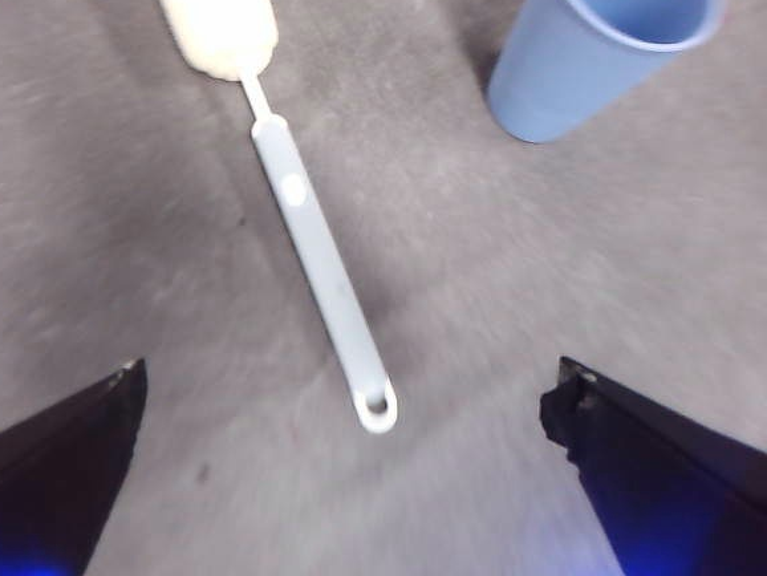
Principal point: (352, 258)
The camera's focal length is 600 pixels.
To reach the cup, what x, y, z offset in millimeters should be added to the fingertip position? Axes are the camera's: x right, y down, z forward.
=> (135, -161, 191)
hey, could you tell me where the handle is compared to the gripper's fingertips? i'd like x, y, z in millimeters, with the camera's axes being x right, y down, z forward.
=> (9, 37, 172)
